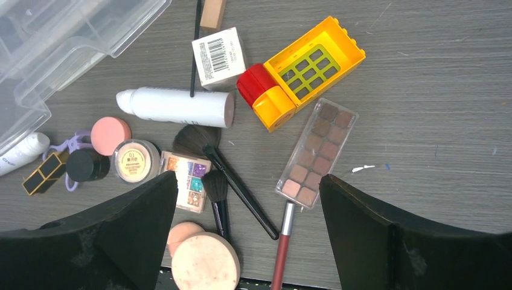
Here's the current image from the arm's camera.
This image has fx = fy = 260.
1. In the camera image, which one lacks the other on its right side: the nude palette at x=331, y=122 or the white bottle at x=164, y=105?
The nude palette
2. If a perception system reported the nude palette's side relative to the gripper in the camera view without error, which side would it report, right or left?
Right
